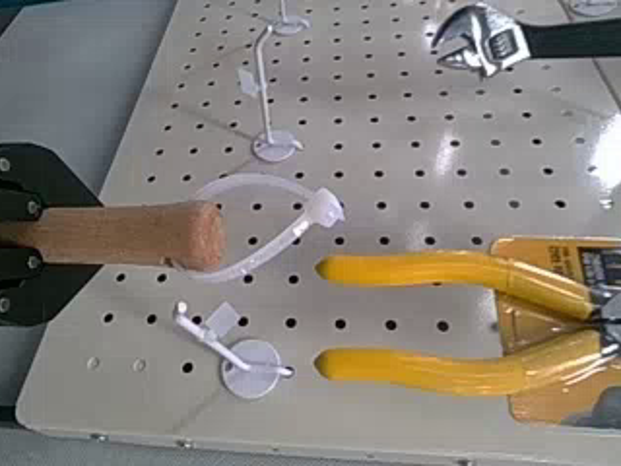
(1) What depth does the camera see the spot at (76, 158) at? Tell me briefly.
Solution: It's roughly 37.7 cm from the lens.
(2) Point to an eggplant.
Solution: The camera can't see the eggplant from here.
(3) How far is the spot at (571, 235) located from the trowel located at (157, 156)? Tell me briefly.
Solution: I don't see any trowel in this image.
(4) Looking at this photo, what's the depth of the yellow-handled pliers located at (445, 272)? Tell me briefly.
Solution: Close to 16.3 cm.
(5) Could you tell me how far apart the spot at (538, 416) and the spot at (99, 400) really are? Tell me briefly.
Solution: I'd say 21.3 cm.
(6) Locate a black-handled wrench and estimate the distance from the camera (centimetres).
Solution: (480, 39), 24.6 cm
